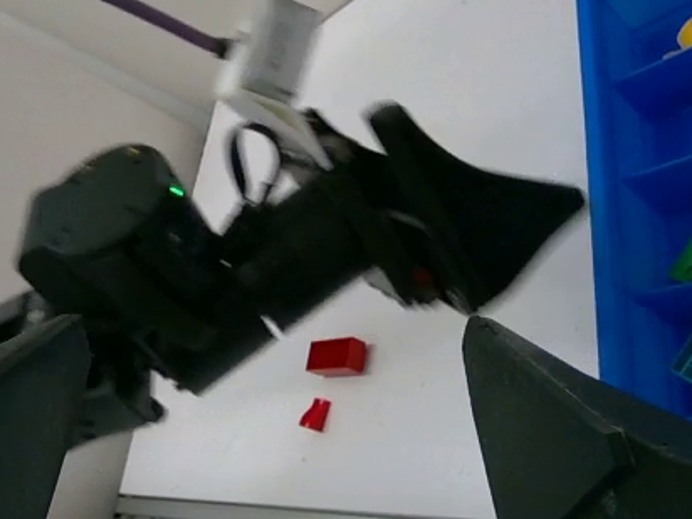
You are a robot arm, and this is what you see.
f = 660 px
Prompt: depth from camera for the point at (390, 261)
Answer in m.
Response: 0.297

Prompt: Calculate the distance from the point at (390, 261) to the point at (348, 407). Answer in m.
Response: 0.375

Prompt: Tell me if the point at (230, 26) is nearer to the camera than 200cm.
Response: yes

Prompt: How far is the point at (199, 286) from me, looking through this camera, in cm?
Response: 26.3

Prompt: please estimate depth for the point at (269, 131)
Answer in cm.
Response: 29.4

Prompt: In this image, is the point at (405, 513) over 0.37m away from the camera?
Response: yes

